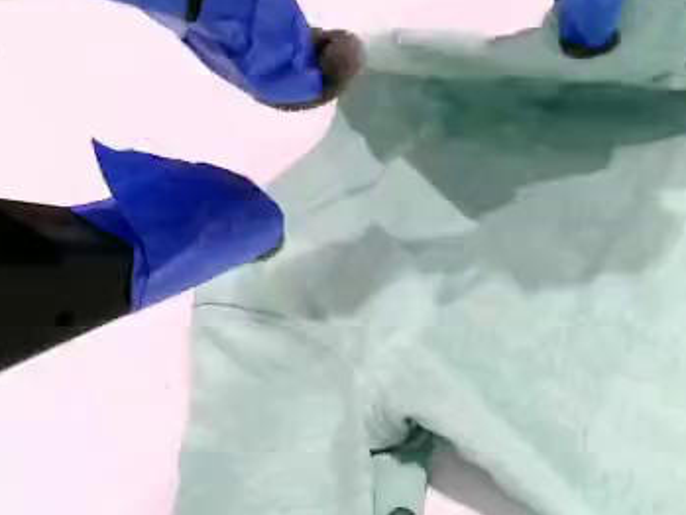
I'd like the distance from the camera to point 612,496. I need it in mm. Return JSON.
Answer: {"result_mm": 178}
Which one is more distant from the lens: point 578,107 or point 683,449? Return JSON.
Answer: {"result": "point 578,107"}
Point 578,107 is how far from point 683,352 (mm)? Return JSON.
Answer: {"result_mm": 94}
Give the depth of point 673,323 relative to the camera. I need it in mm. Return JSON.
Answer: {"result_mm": 201}
